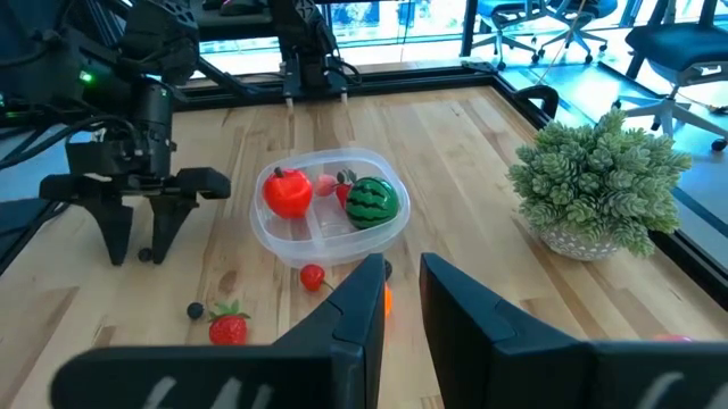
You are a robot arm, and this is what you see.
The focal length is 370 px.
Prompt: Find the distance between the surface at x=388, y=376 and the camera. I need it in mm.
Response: Roughly 315 millimetres.

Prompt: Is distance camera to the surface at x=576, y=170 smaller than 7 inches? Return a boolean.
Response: false

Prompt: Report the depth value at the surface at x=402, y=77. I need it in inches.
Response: That's 31.5 inches.

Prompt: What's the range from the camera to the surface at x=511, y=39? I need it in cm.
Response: The surface at x=511, y=39 sits about 345.0 centimetres away.

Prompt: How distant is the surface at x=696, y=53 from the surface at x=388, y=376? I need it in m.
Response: Somewhere around 2.474 metres.

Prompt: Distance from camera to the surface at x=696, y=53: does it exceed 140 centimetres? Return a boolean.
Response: true

